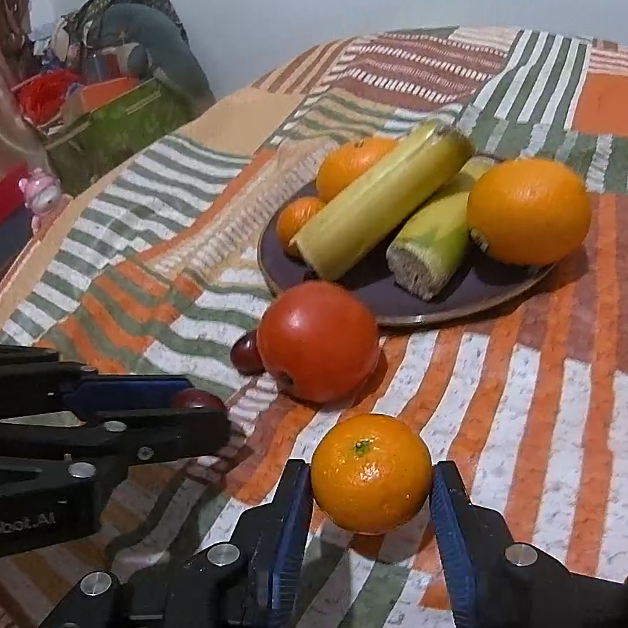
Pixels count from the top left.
(1) Tell me whether the patchwork cloth at (621, 397) is left or right of the small mandarin in the image.
Solution: Right.
(2) Looking at the patchwork cloth at (621, 397), would the small mandarin have to come closer to the camera or go farther from it to end up there?
Solution: Farther.
(3) From this view, does the small mandarin appear wider than 0.54 inches?
Solution: Yes.
(4) For the small mandarin to reach the patchwork cloth at (621, 397), which vertical direction in the image does it need to move?
Solution: Up.
